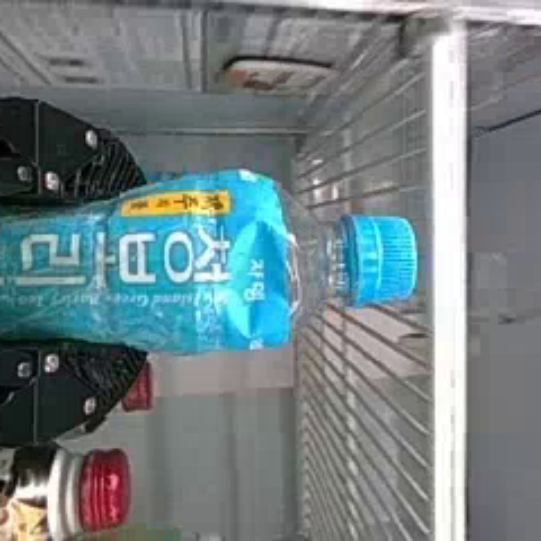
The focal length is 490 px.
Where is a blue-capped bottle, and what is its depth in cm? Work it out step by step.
Pixel: (188, 267)
Edges: (150, 185), (163, 349)
Apparent span = sqrt((163 - 150)^2 + (349 - 185)^2) = 165 px
Actual span: about 5.0 cm
Distance from the camera = focal length * actual span / apparent span = 490 * 5.0 / 165 = 14.8 cm
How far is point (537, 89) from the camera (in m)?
0.370
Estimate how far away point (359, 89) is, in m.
0.311
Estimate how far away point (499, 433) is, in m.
0.512
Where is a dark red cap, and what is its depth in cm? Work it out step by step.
Pixel: (104, 472)
Edges: (80, 490), (129, 490)
Apparent span = 129 - 80 = 49 px
Actual span: about 2.2 cm
Distance from the camera = focal length * actual span / apparent span = 490 * 2.2 / 49 = 22.0 cm
